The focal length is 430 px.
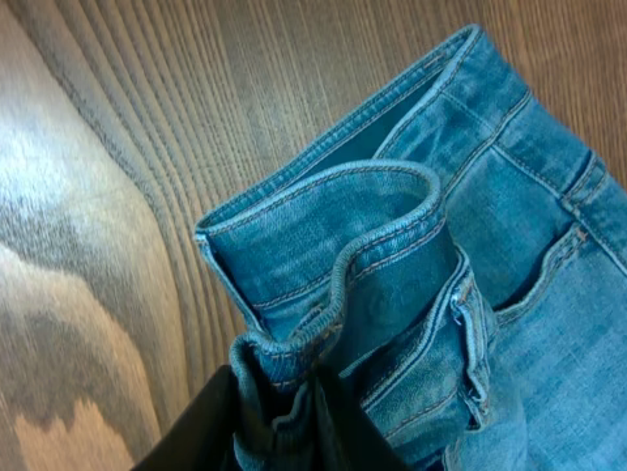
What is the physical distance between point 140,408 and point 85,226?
9.5cm

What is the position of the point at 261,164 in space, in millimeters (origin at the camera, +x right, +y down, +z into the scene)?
(-25, -34, 201)

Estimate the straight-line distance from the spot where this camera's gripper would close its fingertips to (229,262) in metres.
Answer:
0.11

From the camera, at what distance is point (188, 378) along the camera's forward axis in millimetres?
208

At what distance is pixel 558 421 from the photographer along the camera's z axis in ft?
0.69

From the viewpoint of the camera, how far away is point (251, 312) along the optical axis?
0.652ft

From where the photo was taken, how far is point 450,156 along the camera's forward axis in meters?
0.20

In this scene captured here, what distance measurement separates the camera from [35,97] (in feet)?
0.62

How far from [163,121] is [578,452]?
0.25 metres

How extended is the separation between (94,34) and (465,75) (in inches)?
6.75

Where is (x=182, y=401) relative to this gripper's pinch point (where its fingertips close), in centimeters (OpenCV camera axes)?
(-5.8, 5.0, 11.4)

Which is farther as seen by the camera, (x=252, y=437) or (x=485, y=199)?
(x=485, y=199)

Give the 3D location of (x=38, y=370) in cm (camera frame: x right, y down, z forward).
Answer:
(-13.8, 6.8, 20.1)

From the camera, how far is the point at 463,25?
203 millimetres

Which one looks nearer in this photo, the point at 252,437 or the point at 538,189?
the point at 252,437

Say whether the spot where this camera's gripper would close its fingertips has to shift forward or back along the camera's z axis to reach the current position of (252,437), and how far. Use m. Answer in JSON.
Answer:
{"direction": "back", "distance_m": 0.031}

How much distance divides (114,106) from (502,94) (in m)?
0.18

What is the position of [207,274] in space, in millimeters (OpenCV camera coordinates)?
(-52, 19, 204)

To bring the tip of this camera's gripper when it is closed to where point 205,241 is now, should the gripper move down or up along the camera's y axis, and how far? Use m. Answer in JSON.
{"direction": "up", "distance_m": 0.031}

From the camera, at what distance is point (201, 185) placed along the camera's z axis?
0.20 m

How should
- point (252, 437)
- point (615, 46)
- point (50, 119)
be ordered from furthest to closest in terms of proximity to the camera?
1. point (615, 46)
2. point (50, 119)
3. point (252, 437)

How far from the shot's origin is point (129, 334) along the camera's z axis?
0.666ft

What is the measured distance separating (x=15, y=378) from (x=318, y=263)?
16.3 cm

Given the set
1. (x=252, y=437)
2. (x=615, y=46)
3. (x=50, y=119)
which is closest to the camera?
(x=252, y=437)

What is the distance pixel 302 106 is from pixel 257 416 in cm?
15.9

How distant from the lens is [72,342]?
7.91 inches
